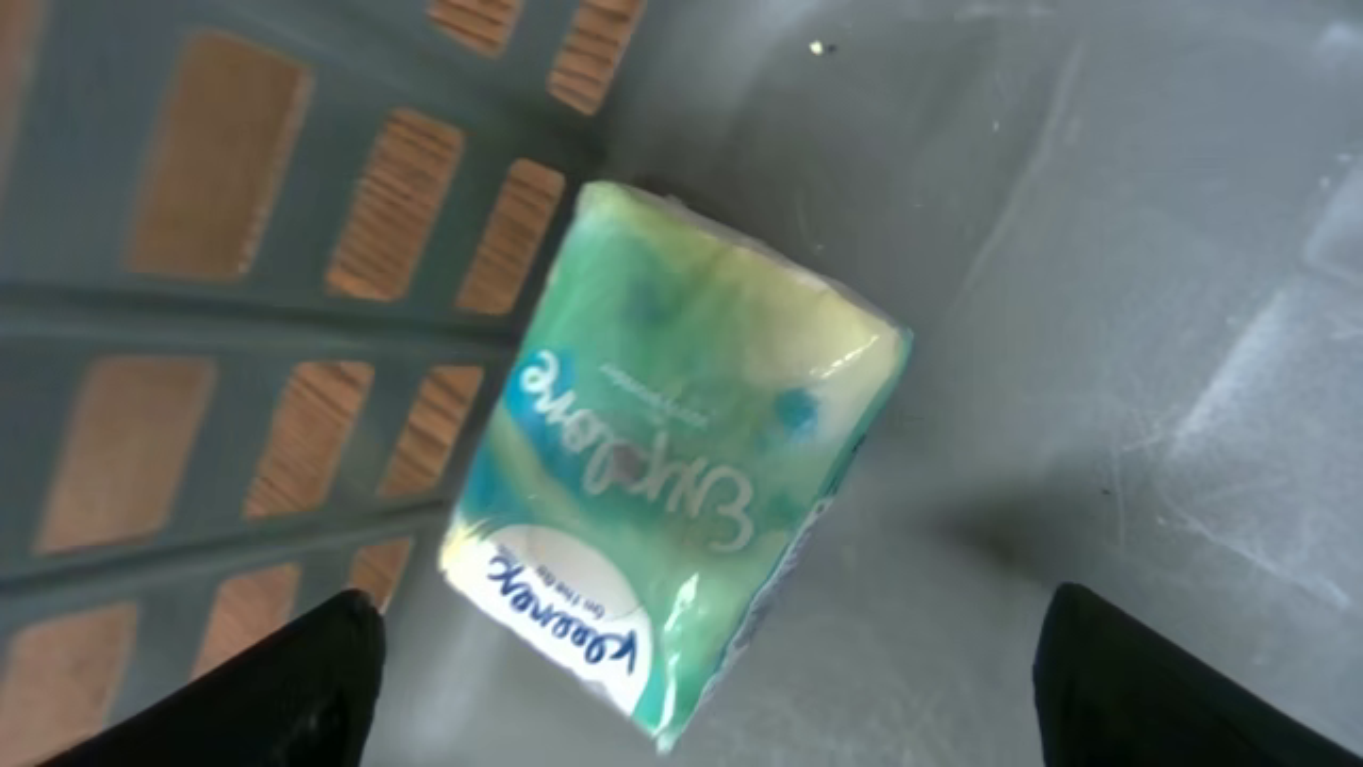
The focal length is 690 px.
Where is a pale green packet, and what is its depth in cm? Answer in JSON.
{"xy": [703, 380], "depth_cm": 9.8}
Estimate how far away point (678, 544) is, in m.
0.101
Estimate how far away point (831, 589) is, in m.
0.121
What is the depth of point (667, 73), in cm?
11.5
